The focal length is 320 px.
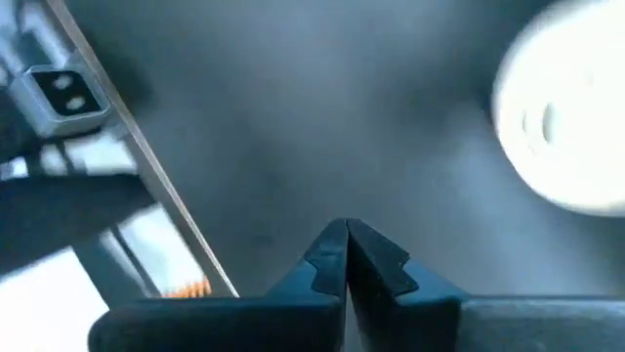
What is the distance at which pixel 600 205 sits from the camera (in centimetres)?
18.0

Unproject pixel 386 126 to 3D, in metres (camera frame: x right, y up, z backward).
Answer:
(0.045, 0.032, -0.207)

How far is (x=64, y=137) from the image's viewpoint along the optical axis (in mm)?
256

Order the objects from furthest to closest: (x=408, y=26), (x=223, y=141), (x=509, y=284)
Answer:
(x=223, y=141), (x=509, y=284), (x=408, y=26)

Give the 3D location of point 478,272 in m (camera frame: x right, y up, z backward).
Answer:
(0.111, -0.066, -0.218)

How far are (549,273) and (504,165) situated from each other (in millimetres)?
78

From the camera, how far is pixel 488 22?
0.558ft

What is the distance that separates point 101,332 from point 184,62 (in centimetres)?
24.8

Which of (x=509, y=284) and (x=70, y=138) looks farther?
(x=70, y=138)

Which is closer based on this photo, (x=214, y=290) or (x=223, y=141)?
(x=223, y=141)

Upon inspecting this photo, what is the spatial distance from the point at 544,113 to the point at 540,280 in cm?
10.8

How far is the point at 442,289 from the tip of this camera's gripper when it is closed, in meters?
0.051

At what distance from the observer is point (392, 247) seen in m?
0.080

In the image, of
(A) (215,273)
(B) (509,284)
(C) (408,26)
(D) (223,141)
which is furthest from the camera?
(A) (215,273)

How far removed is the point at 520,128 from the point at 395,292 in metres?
0.166

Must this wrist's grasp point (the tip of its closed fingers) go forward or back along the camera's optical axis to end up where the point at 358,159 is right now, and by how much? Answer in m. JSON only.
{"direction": "forward", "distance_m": 0.112}

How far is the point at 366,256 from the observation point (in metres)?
0.076

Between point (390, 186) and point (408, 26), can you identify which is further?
point (390, 186)

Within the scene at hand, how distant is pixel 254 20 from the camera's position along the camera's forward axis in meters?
0.215

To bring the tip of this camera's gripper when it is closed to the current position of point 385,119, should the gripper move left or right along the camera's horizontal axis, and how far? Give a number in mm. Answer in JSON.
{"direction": "right", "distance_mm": 34}

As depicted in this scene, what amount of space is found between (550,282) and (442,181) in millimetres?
95

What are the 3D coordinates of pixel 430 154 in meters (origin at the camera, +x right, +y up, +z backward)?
(0.073, 0.014, -0.203)

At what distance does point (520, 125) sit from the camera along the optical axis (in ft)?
0.591

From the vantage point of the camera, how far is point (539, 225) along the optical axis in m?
0.194

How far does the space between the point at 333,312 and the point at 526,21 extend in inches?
7.64

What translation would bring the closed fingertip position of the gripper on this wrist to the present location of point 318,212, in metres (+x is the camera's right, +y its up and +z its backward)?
(-0.009, -0.010, -0.137)

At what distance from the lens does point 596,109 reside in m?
0.166
